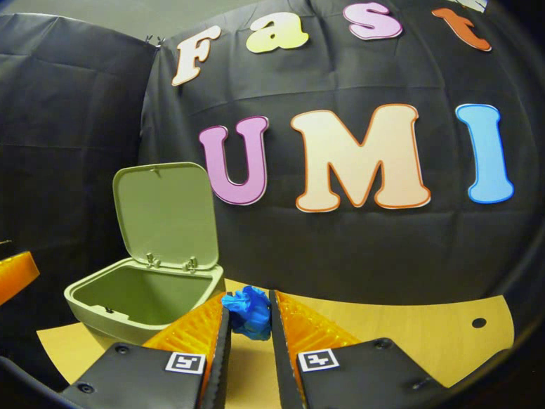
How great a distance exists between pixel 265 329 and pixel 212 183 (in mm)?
710

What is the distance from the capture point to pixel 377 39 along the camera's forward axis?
49.0 cm

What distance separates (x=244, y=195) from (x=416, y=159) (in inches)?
21.53

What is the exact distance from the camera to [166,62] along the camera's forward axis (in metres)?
0.818

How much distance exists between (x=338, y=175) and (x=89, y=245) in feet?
3.480

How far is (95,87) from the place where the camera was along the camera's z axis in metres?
0.595

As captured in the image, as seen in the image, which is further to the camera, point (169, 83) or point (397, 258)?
point (169, 83)

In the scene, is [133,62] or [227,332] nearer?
[227,332]

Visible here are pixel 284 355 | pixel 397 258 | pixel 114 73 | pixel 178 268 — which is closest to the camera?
pixel 284 355

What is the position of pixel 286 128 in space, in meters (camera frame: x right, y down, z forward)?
(0.046, -0.262, 0.647)

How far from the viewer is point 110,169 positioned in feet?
2.542

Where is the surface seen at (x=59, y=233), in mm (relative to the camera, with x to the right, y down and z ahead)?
(-928, 170, 647)

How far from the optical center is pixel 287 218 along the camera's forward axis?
27.26 inches

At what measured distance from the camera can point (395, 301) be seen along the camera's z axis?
57.9 cm

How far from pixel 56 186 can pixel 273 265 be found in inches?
38.08

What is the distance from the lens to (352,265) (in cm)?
63.0

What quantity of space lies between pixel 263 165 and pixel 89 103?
796 mm

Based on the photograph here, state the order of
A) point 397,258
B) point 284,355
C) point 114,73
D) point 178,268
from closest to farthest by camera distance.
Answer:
point 284,355 → point 178,268 → point 397,258 → point 114,73

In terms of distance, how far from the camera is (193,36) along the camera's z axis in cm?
74.5

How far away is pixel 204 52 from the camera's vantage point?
2.390 ft

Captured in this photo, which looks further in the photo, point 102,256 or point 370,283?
point 102,256

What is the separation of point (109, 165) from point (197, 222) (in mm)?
741

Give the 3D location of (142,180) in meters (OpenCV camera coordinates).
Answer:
(-0.221, -0.044, 0.337)
